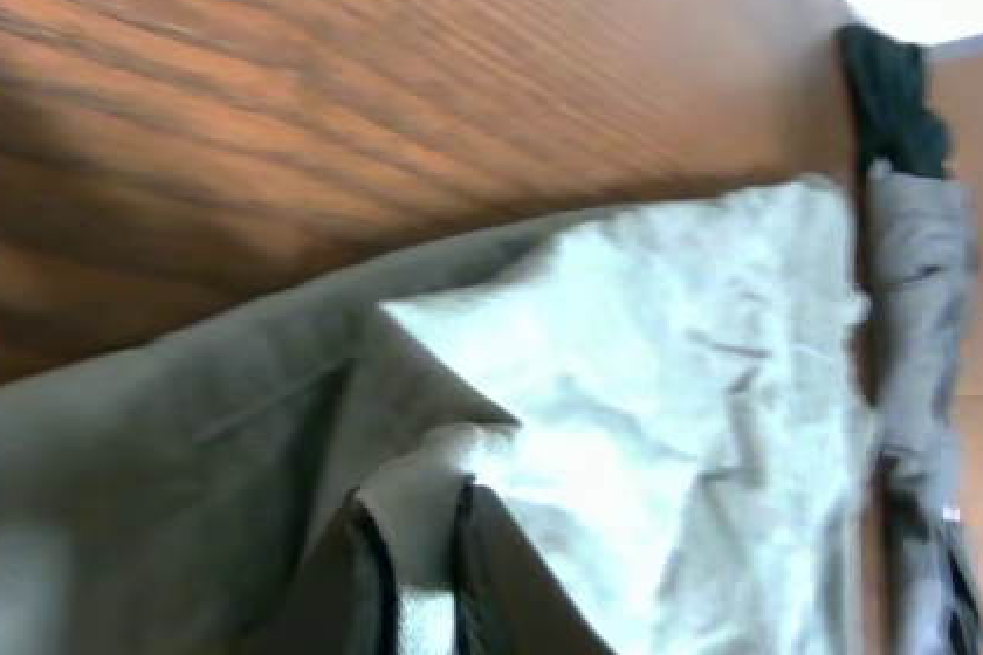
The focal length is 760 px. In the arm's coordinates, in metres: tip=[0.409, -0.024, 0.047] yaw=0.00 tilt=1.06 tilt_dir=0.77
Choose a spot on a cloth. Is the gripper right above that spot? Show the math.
Cloth: at (97, 501)
Going straight down, the gripper lands at: (188, 495)
Gap right in the image ≈ -0.015 m
Gap up in the image ≈ 0.000 m
Image right, in the arm's axes = (cos(yaw), sin(yaw)) = (cos(0.00), sin(0.00)) = (1.000, 0.000)
Image up, in the arm's axes = (-sin(yaw), cos(yaw)) = (0.000, 1.000)
Move = gap right × image right + gap up × image up = -0.015 × (1.000, 0.000) + 0.000 × (0.000, 1.000) = (-0.015, 0.000) m
Goal = tip + move = (0.409, -0.024) + (-0.015, 0.000) = (0.394, -0.024) m
Length of the move = √((-0.015)² + 0.000²) = 0.015 m
Lined up (within 0.02 m)? 0.015 < 0.02, so yes
